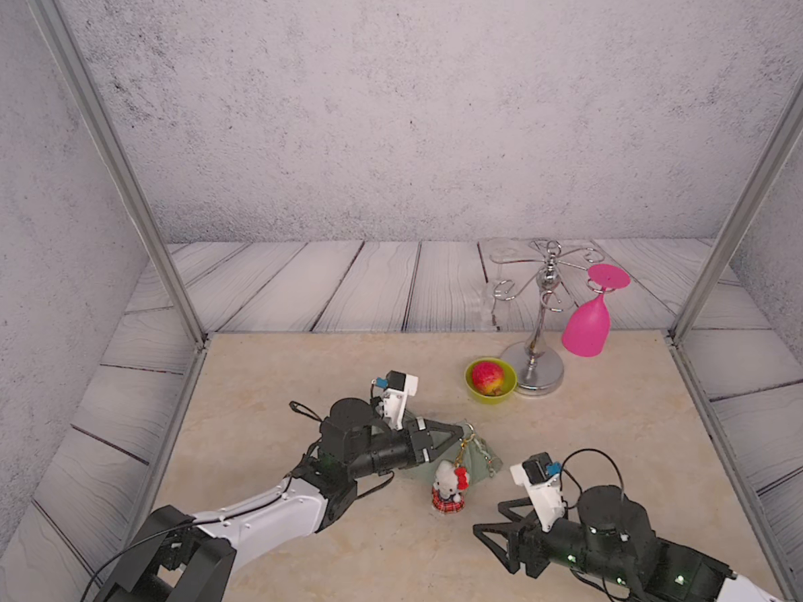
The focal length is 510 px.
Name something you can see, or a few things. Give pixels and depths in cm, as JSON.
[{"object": "silver glass rack stand", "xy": [534, 367], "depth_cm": 114.6}, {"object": "pink wine glass", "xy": [585, 331], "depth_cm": 99.1}, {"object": "green bowl", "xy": [491, 381], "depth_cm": 106.8}, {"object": "red apple", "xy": [488, 376], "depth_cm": 107.7}]
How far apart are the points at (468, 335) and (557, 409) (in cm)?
28.7
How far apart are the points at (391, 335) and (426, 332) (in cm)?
9.2
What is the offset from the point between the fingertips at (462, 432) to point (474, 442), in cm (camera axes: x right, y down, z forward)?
2.1, 1.8, 1.6
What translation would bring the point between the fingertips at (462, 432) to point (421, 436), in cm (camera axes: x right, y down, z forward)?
-6.5, 0.0, -4.3
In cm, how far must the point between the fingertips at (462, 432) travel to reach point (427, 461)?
8.4
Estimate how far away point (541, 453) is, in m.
0.656
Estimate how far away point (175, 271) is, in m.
1.121
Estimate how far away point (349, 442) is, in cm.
66.1
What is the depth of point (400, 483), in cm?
97.3
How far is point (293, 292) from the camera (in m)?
1.178
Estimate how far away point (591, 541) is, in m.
0.574
